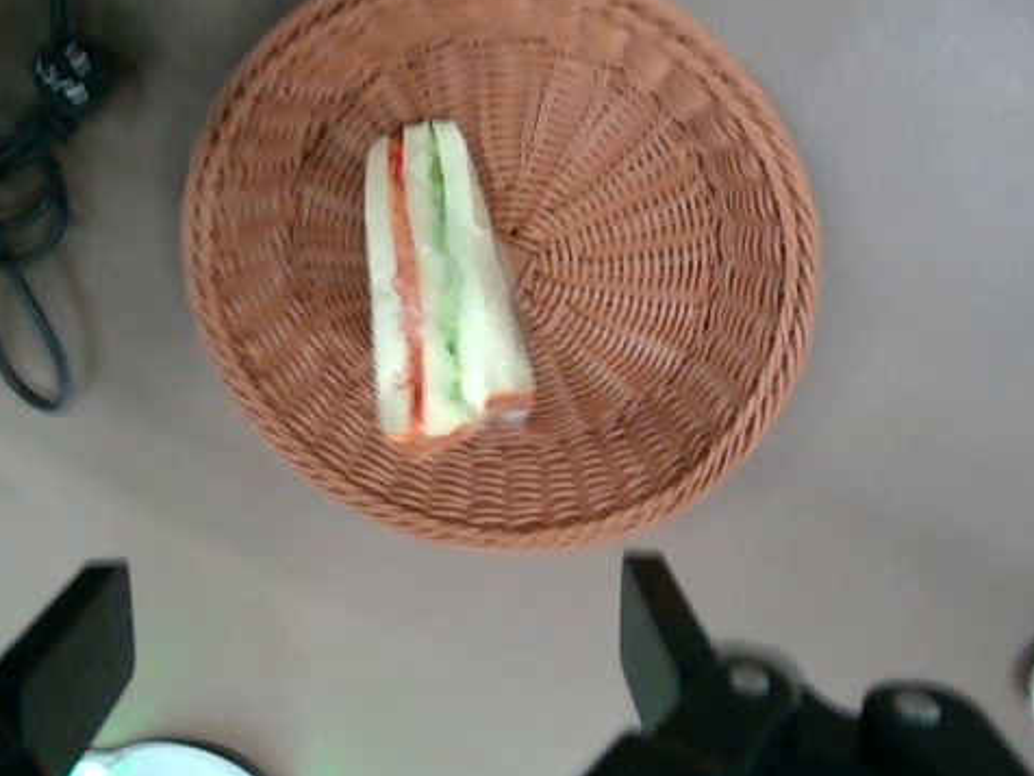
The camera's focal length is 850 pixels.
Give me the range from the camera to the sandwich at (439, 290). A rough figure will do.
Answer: 14 inches.
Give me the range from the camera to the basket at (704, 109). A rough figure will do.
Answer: 14 inches.
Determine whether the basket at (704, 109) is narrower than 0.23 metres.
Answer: Nope.
